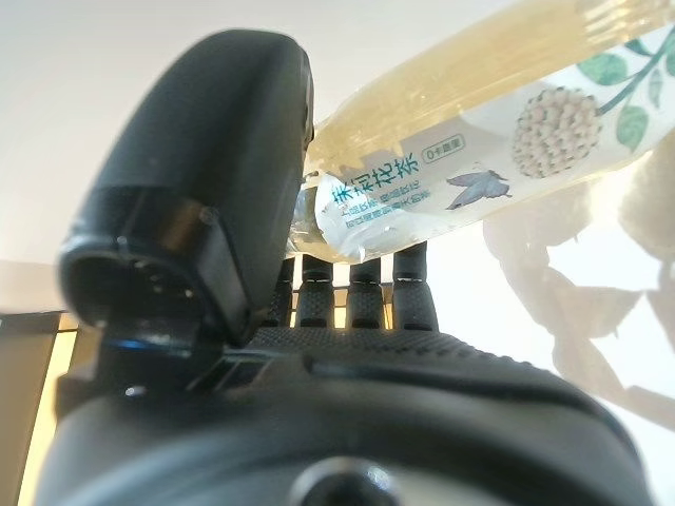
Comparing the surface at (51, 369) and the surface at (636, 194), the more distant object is the surface at (51, 369).
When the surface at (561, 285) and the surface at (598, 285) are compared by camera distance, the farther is the surface at (561, 285).
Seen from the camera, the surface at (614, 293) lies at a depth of 14.4 centimetres.
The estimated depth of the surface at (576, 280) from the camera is 16.6 centimetres.
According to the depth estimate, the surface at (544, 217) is 18.5 centimetres from the camera.
